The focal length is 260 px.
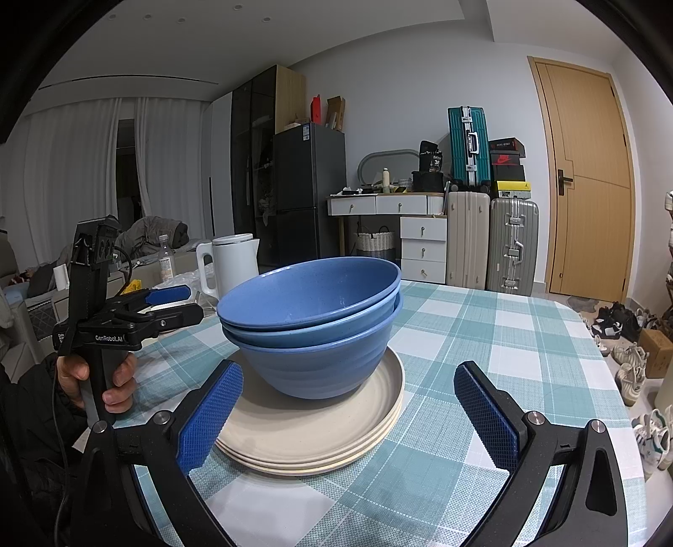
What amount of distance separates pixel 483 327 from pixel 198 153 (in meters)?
4.789

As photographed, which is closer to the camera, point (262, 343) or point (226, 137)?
point (262, 343)

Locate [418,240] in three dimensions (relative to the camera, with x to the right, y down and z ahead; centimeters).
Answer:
(67.9, -48.1, 238.9)

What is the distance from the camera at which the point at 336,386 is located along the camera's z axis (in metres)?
0.234

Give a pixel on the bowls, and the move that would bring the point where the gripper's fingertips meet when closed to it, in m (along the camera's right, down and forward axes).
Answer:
(311, 307), offset (-0.050, -0.013, 0.219)

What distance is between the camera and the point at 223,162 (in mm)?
3360

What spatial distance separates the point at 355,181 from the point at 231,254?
8.713 feet

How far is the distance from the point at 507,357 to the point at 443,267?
2118 millimetres

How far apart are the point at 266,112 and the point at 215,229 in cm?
201.0

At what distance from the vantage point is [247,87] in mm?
2814

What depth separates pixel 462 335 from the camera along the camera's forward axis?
0.450 meters

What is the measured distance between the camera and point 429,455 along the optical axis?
211 mm

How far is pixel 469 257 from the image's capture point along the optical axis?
2.191 meters

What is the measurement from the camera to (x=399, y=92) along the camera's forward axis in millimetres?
2447

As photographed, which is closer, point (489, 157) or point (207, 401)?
point (207, 401)

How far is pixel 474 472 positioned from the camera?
7.07 inches

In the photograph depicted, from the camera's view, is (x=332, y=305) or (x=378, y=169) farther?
(x=378, y=169)

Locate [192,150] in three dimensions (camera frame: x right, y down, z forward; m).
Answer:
(-2.659, -2.378, 3.311)
